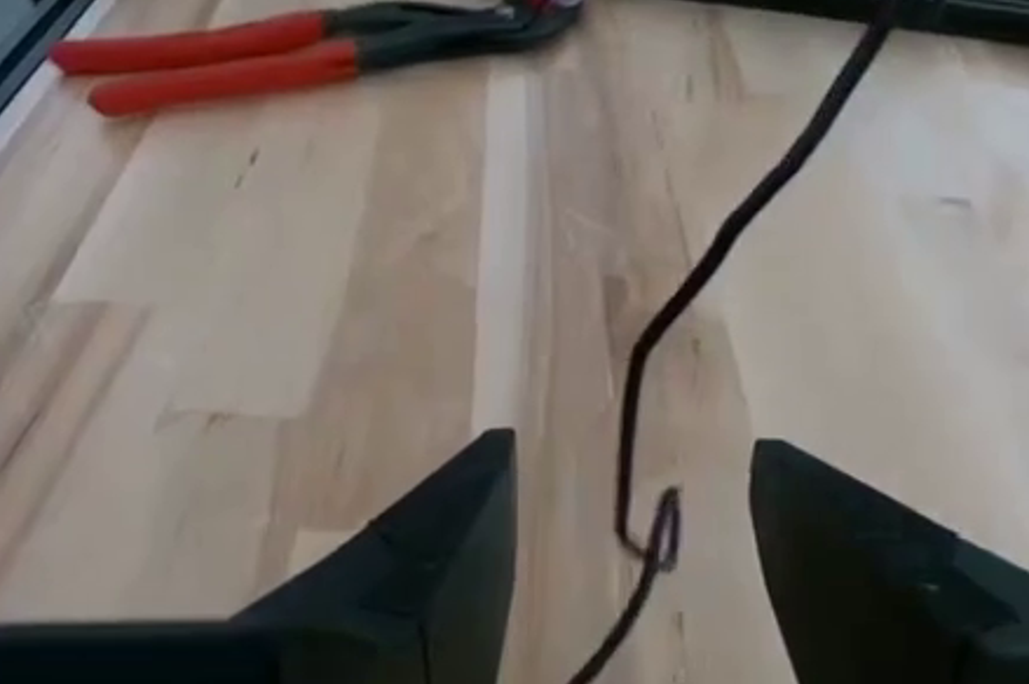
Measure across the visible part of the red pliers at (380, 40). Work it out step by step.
True size ≈ 20.5 cm
Endpoints: (137, 72), (577, 15)
Size in pixels = √((577 - 137)² + (72 - 15)²) = 444 px
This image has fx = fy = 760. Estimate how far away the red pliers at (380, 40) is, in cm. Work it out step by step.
Depth = focal length × true size / size in pixels = 760 × 20.5 / 444 = 35.1 cm
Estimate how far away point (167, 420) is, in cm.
20.9
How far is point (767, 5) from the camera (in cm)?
44.4
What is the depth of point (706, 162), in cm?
33.2
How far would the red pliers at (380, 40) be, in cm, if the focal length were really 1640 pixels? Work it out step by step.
Depth = focal length × true size / size in pixels = 1640 × 20.5 / 444 = 75.7 cm
